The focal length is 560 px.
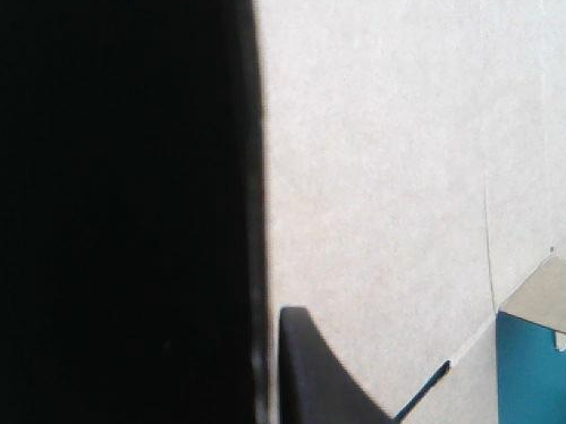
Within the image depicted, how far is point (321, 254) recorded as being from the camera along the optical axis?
0.19 meters

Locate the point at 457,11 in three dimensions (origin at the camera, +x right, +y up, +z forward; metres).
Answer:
(0.082, 0.095, 0.267)

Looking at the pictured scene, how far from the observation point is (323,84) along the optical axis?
0.623ft

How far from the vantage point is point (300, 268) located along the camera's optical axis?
18.4 centimetres

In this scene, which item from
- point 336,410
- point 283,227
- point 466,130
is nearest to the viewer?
point 336,410

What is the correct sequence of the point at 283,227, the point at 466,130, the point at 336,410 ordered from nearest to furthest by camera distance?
the point at 336,410 → the point at 283,227 → the point at 466,130

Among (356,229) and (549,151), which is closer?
(356,229)

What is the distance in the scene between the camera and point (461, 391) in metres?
0.30

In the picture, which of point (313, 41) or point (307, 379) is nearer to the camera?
point (307, 379)

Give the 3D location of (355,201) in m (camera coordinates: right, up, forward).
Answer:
(0.027, 0.004, 0.209)

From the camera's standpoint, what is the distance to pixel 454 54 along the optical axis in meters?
0.27

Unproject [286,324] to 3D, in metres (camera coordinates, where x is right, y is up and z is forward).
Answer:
(0.001, -0.021, 0.107)

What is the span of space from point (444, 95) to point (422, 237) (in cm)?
6.7

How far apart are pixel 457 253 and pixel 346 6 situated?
0.14 metres

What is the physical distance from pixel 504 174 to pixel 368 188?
145 millimetres

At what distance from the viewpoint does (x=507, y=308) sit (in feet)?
1.10

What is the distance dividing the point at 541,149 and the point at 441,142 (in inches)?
5.59

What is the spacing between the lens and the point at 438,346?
0.893ft

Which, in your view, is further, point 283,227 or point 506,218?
point 506,218

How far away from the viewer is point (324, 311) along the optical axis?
0.20m

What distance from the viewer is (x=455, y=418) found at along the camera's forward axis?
0.966ft

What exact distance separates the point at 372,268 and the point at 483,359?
0.14m

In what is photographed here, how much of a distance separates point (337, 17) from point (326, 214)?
0.225 ft
